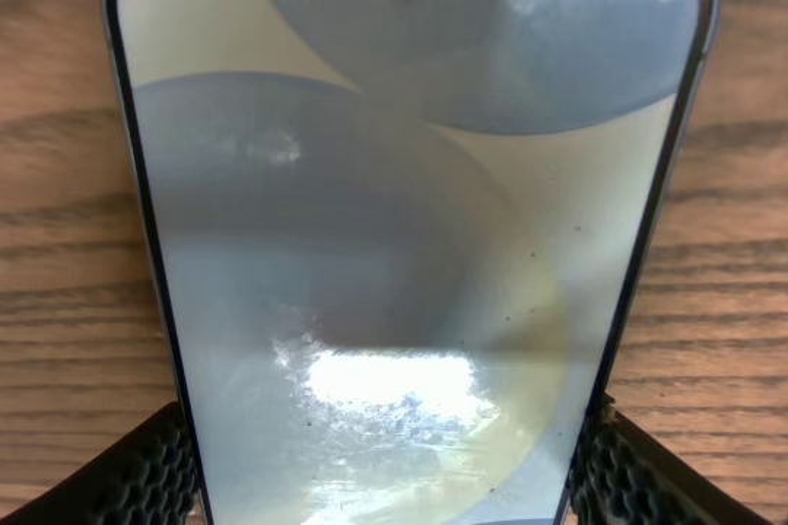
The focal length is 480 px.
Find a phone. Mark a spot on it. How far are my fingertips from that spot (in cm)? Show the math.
Where the fingertips would meet: pixel (367, 431), depth ≈ 9.5 cm
Phone: pixel (402, 152), depth ≈ 6.4 cm
Ahead = object depth - fingertip depth = 6.4 - 9.5 = -3.1 cm
Right of the fingertips ≈ 0.5 cm
Down from the fingertips ≈ -4.9 cm
Total distance = √(ahead² + right² + down²) = √((-3.1)² + 0.5² + (-4.9)²) = 5.8 cm
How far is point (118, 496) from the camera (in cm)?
6.7
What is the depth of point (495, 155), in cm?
6.4
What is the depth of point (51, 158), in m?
0.084
